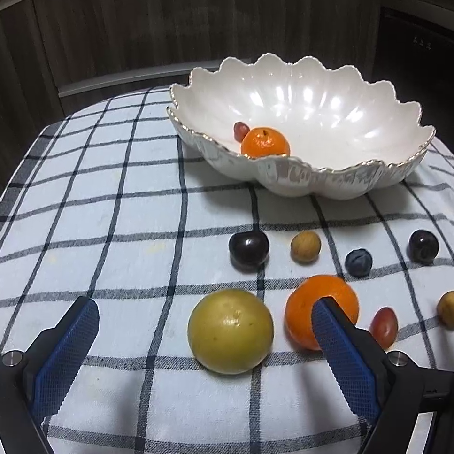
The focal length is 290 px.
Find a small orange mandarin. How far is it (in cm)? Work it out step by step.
Pixel: (265, 143)
Endpoints: (240, 144), (287, 140)
Size in pixels = √((287 - 240)² + (144 - 140)²) = 47 px
True size ≈ 4.4 cm
Distance from the camera = focal length · true size / size in pixels = 290 · 4.4 / 47 = 27.1 cm
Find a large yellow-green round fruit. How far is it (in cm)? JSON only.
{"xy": [231, 331], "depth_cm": 13.3}
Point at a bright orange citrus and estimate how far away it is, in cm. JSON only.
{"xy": [304, 309], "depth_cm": 14.5}
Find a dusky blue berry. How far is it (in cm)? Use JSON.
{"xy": [357, 263], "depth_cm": 18.7}
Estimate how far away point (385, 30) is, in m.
0.583
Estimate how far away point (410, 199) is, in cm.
23.6
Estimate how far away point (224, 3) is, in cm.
61.1
